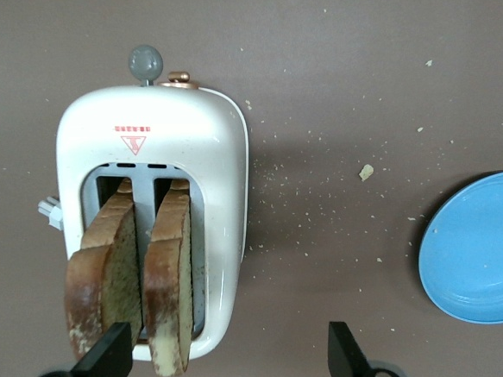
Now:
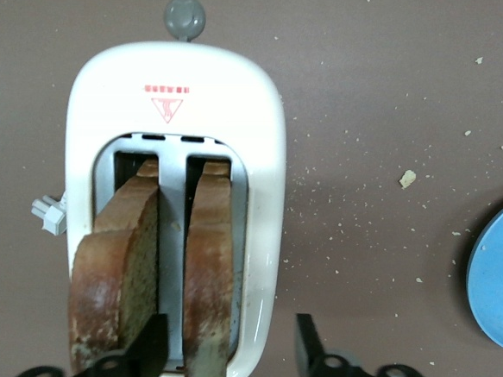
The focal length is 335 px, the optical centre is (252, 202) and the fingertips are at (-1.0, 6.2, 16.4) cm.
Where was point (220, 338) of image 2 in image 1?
[171, 324]
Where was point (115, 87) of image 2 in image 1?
[91, 128]
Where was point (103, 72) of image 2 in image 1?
[81, 117]
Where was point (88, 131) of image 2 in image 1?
[74, 163]
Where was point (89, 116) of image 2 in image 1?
[73, 151]
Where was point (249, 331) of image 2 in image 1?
[213, 312]
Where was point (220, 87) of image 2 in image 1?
[175, 125]
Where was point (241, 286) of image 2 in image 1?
[204, 278]
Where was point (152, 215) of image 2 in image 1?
[128, 227]
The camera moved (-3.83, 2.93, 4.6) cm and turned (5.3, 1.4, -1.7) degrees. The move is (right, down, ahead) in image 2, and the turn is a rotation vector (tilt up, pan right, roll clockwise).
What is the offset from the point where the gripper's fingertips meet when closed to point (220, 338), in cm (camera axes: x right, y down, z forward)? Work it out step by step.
In image 1: (171, 324)
Lens distortion: small
Corrected for the turn = (171, 324) rotated by (-5.3, -1.4, 1.7) degrees = (155, 359)
Shift in x = 155 - 220 = -65 px
Pixels from centre = 155 - 252 = -97 px
Depth = (focal length · move right - pixels from centre · move ahead) / shift = (335 · (-3.83) - (-97) · 4.6) / (-65) = (-1283.05 - (-446.2)) / (-65) = -836.85 / (-65) = 12.9 cm
Right of the camera = (x - centre x) · depth / focal length = (220 - 252) · 12.9 / 335 = -1.2 cm
Down from the camera = (y - centre y) · depth / focal length = (338 - 202) · 12.9 / 335 = 5.2 cm
From the fingertips = (right, down, depth) - fingertips = (-1.2, 5.2, 12.9) - (-1.0, 6.2, 16.4) = (-0.2, -1.0, -3.5) cm
Between the fingers? maybe
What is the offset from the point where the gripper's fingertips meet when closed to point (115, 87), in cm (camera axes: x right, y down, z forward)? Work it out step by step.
In image 1: (91, 128)
Lens distortion: small
Corrected for the turn = (91, 128) rotated by (-5.3, -1.4, 1.7) degrees = (85, 154)
Shift in y = 154 - 87 = 67 px
Pixels from centre = 154 - 202 = -48 px
Depth = (focal length · move down - pixels from centre · move ahead) / shift = (335 · 2.93 - (-48) · 4.6) / 67 = (981.55 - (-220.8)) / 67 = 1202.35 / 67 = 17.9 cm
Right of the camera = (x - centre x) · depth / focal length = (115 - 252) · 17.9 / 335 = -7.3 cm
Down from the camera = (y - centre y) · depth / focal length = (87 - 202) · 17.9 / 335 = -6.1 cm
From the fingertips = (right, down, depth) - fingertips = (-7.3, -6.1, 17.9) - (-1.0, 6.2, 16.4) = (-6.3, -12.3, 1.5) cm
Between the fingers? no
